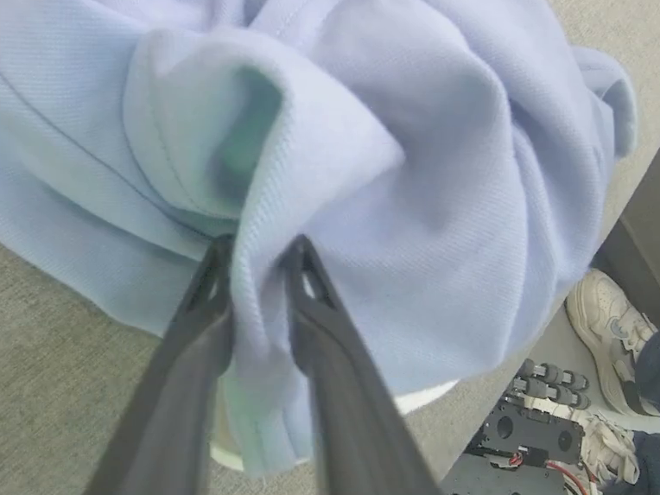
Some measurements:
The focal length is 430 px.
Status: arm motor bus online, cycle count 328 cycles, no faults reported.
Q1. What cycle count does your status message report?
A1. The status message reports a cycle count of 328 cycles.

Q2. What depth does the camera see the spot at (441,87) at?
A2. 11.4 centimeters.

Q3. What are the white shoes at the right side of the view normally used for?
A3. They are worn on the feet for walking and protection.

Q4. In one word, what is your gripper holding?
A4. Fabric

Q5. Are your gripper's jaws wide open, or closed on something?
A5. They are closed on something, with the tips pinched together.

